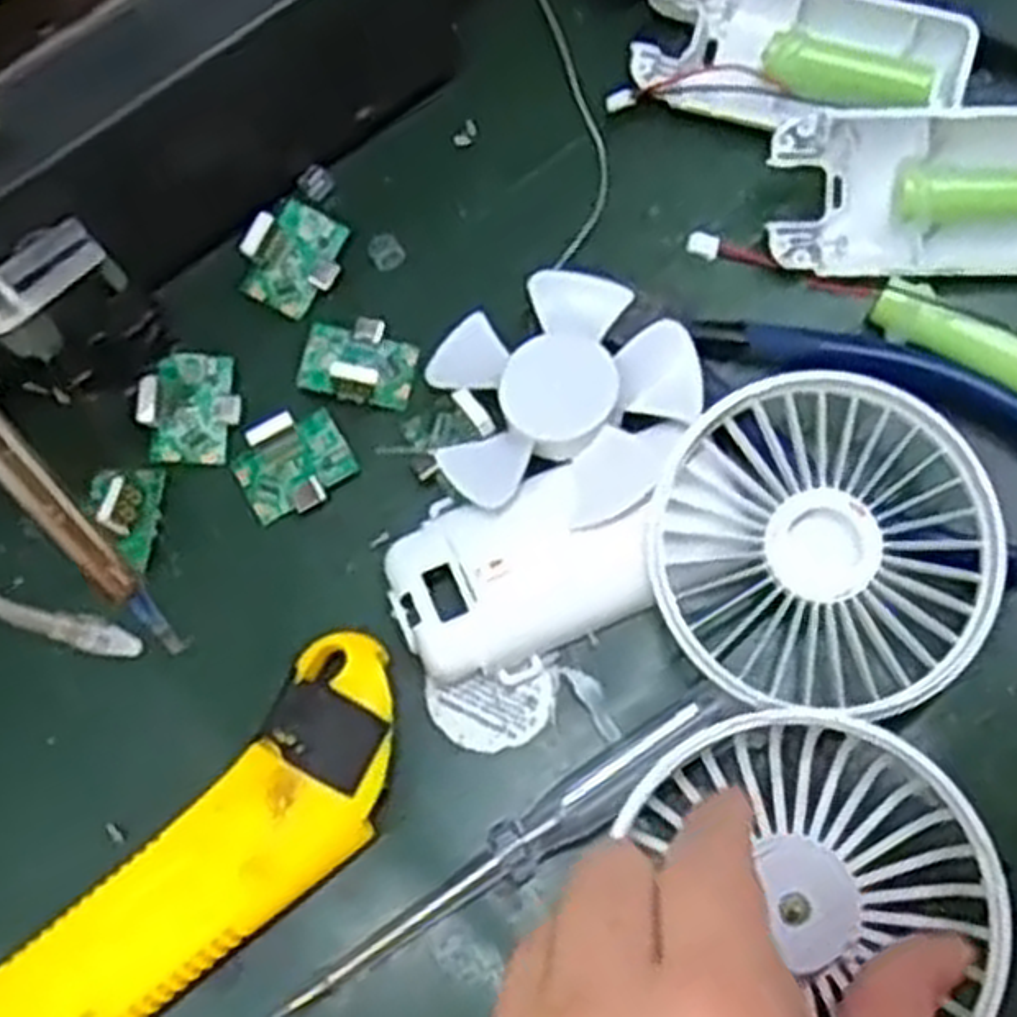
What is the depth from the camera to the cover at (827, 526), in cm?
32.6
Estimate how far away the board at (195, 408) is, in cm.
34.3
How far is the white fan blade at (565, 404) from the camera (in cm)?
33.9
